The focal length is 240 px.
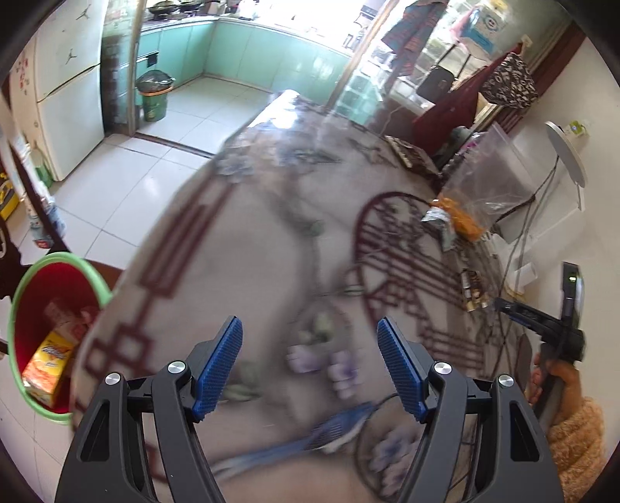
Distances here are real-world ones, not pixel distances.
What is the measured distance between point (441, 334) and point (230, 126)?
6.089 feet

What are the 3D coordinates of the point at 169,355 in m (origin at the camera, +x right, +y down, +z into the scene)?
(-0.128, 0.086, 0.176)

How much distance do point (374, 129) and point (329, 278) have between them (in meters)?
1.046

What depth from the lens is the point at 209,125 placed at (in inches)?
57.54

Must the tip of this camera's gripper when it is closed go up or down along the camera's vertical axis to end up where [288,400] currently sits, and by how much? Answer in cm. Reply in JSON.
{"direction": "down", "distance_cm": 9.9}

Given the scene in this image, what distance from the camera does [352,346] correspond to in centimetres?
25.3

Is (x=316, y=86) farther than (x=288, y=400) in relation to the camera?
Yes

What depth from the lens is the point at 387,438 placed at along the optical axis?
0.208 m

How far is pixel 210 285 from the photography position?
22.5 centimetres

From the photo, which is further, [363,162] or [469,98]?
[469,98]

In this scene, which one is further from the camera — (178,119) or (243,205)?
(178,119)

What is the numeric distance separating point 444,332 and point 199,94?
245.5 centimetres

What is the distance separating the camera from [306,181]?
1.175 feet

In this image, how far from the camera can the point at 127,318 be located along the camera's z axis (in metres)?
0.173

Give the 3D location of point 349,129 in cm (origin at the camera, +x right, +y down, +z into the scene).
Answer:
(9.8, -33.0, 52.8)

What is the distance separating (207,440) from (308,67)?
2.651 m

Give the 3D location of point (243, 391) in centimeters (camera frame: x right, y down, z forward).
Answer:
(-6.1, 12.0, 18.8)

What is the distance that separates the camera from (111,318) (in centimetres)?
16.5

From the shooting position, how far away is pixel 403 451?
0.204 meters

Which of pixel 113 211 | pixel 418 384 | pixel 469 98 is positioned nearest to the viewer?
pixel 418 384

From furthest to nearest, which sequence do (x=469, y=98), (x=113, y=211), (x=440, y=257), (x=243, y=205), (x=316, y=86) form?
(x=316, y=86) → (x=113, y=211) → (x=469, y=98) → (x=440, y=257) → (x=243, y=205)

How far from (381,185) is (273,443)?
1.486ft

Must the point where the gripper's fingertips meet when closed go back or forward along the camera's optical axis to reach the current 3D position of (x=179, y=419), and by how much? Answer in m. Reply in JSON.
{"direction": "back", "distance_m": 0.081}

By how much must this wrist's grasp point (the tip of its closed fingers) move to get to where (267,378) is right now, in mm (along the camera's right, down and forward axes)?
(-40, 77, 72)

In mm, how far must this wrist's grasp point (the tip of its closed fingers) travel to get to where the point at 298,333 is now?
115

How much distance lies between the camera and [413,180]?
0.526m

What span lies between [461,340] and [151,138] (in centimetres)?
187.5
